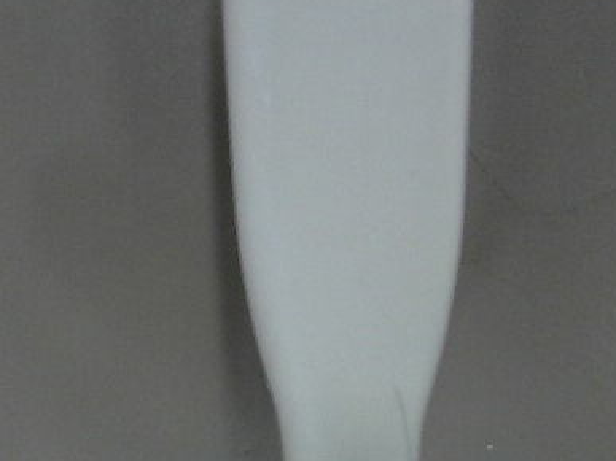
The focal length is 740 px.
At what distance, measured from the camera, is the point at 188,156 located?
212 millimetres

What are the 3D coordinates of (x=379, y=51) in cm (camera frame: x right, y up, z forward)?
(1.1, 2.7, 11.4)

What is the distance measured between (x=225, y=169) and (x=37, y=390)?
0.092m

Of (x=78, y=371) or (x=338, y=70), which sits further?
(x=78, y=371)

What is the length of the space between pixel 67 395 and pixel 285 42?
0.154 meters

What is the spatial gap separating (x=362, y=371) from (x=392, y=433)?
1.1cm

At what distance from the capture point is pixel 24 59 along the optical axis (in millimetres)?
208

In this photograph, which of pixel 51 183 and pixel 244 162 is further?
pixel 51 183

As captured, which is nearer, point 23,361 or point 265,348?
point 265,348

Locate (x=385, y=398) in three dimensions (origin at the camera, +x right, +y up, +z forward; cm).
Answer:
(1.3, -2.7, 11.8)

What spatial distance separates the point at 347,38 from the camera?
114 mm

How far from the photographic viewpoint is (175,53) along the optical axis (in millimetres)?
207

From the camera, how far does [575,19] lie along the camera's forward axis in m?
0.206

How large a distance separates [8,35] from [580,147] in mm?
164

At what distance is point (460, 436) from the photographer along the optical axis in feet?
0.744

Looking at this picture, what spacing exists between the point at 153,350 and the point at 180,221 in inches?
1.62

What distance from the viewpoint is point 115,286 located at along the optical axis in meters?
0.219

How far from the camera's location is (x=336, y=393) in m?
0.117

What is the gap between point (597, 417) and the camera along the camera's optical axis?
0.740 ft

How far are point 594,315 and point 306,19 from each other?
14.8 centimetres

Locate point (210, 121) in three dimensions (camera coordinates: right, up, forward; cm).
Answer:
(-2.8, 3.1, 21.1)
